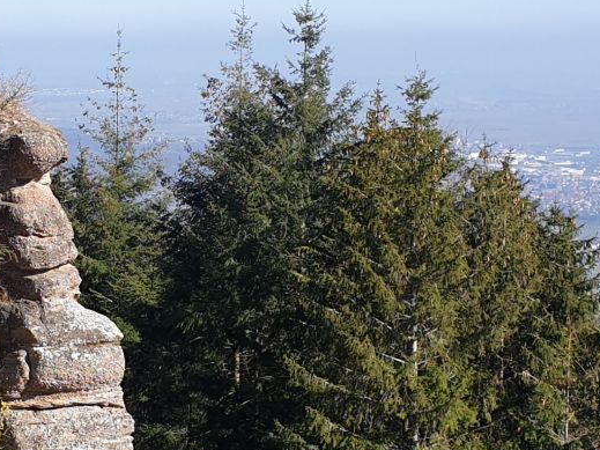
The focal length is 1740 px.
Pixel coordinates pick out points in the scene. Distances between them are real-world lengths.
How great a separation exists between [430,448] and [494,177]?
6398 mm

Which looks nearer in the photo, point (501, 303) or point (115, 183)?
point (501, 303)

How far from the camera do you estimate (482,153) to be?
31246mm

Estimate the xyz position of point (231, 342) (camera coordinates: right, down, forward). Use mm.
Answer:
(-1169, 2026, 30071)

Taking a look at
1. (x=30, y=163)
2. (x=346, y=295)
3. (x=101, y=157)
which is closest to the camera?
(x=30, y=163)

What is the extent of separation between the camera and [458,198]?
30.2 metres

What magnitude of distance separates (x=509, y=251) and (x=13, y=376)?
33.7 feet

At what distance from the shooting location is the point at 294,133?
35584mm

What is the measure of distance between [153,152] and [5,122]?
16842 millimetres

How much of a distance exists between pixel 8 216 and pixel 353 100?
17.9 meters

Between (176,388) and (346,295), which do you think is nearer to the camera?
(346,295)

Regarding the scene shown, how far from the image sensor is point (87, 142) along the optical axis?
136 feet

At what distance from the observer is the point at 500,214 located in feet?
91.0

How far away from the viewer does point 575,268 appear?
30.2 m

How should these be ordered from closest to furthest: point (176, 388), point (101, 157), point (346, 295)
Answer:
point (346, 295) → point (176, 388) → point (101, 157)

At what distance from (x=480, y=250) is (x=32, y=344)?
9.63 meters

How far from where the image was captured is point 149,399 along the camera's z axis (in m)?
31.2

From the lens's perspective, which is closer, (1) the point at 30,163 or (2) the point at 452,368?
(1) the point at 30,163

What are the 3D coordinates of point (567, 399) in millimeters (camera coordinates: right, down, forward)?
(3847, 2557, 26435)

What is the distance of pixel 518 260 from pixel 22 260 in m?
10.2

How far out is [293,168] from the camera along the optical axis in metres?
34.2

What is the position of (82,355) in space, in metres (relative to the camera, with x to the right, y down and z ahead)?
(-2.51, 1.52, 20.14)

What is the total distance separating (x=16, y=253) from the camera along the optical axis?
65.4ft
